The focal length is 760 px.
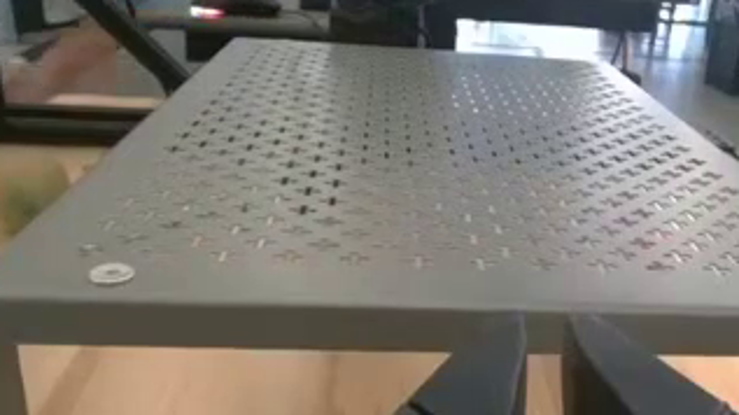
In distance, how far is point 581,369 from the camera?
8.9 centimetres

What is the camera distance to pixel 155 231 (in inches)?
8.06

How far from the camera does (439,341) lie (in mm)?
174

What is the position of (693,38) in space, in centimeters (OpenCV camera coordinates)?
(217.7, -113.7, 480.2)

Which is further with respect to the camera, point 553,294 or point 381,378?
point 381,378

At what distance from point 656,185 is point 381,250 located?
0.111 meters

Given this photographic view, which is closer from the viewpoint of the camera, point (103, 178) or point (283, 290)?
point (283, 290)

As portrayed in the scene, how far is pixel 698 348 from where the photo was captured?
174mm

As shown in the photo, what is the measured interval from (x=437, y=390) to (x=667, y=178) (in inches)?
8.26

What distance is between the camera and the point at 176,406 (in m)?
0.385

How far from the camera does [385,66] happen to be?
16.28 inches

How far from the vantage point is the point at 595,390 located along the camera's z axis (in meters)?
0.083

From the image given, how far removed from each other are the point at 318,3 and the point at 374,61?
80.4 cm

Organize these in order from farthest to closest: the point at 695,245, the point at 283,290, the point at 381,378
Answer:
the point at 381,378 > the point at 695,245 > the point at 283,290

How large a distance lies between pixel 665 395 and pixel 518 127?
0.819 ft

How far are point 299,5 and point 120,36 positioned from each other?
516 mm

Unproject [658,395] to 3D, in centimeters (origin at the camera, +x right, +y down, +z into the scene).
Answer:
(2.9, 1.9, 7.3)

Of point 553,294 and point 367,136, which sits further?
point 367,136

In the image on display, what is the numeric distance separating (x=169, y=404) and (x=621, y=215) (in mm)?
255

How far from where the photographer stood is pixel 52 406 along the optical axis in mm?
383

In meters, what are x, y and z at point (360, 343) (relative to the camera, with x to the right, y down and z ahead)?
(-0.001, 0.031, 0.174)

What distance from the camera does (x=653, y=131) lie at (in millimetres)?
314

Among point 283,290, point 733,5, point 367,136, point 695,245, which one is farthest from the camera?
point 733,5
